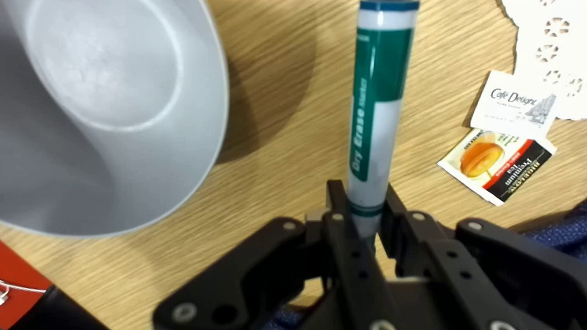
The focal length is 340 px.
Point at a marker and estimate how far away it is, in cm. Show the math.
Position in the image: (376, 114)
Opposite edges: (352, 114), (398, 122)
Size in the image = sqrt((398 - 352)**2 + (122 - 114)**2) = 47 px
Real size ~ 1.6 cm
Distance = focal length * real size / size in the image = 340 * 1.6 / 47 = 11.6 cm
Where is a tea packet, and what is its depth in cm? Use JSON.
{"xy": [495, 165], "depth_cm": 24.7}
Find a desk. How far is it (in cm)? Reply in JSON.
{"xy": [274, 192], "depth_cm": 25.7}
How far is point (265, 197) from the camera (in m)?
0.258
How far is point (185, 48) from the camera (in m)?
0.203
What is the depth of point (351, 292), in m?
0.081
